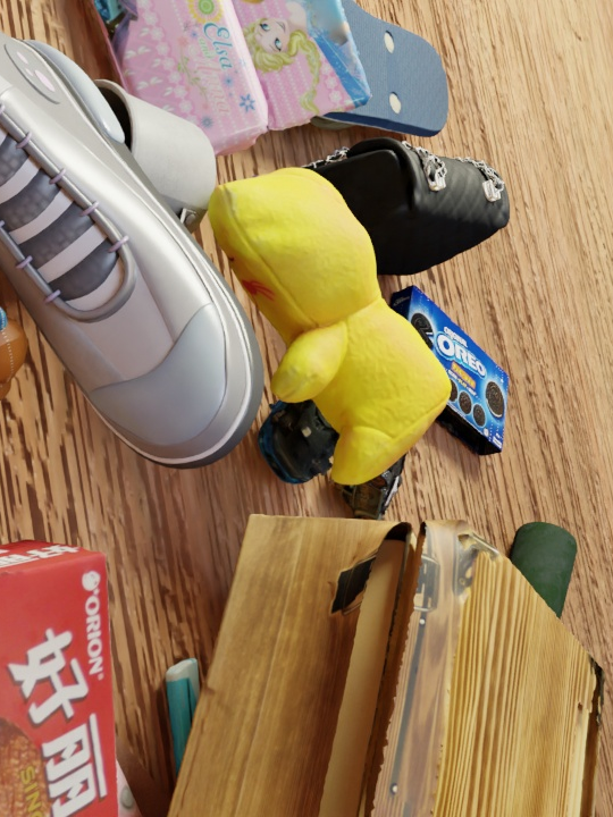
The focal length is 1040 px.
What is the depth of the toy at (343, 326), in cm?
63.1
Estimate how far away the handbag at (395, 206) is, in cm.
78.1
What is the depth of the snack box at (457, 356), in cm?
87.7
